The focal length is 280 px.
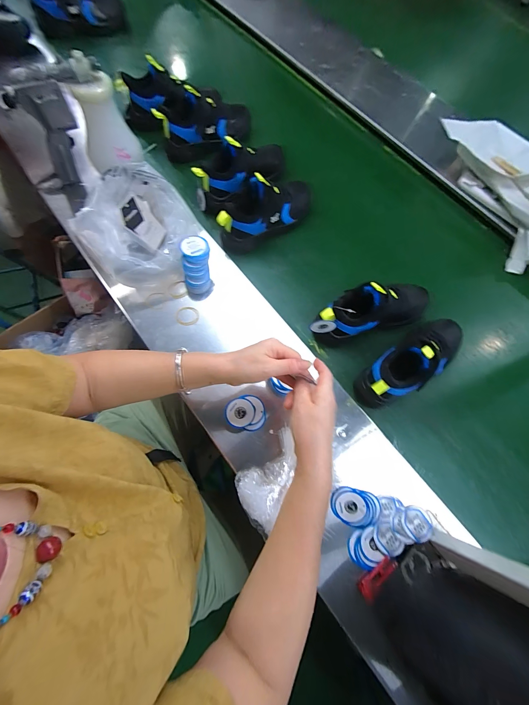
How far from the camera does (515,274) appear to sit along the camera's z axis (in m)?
0.638

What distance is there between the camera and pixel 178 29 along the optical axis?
89.8cm

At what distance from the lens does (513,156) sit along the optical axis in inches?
26.06

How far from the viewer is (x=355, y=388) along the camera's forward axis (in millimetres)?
545

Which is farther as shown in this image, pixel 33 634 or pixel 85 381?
pixel 85 381

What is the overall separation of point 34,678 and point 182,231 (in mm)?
569

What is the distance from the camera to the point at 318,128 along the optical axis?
0.762 metres

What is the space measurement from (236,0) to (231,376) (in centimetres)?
152.2

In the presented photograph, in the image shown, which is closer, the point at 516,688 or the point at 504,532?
the point at 516,688

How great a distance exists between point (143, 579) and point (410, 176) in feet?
3.129

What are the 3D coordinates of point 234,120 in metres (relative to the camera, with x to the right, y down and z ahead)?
(-0.078, -0.594, 0.704)

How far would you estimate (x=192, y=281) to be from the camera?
526mm

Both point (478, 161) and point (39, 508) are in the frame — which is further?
point (478, 161)

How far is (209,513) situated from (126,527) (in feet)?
1.078

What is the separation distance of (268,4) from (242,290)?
1.165 m

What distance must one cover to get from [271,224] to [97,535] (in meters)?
0.604

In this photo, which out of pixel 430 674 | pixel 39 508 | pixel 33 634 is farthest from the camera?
pixel 430 674

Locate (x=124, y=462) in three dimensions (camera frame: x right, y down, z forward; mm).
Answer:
(-161, 126, 317)

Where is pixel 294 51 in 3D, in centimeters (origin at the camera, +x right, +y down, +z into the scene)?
(10.2, -101.0, 92.2)

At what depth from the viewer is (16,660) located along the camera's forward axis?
16.2 cm

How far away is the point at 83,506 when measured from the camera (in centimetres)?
26.7

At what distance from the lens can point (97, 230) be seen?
0.481 m

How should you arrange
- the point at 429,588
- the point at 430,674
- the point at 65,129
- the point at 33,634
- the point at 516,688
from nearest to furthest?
the point at 33,634, the point at 516,688, the point at 430,674, the point at 429,588, the point at 65,129
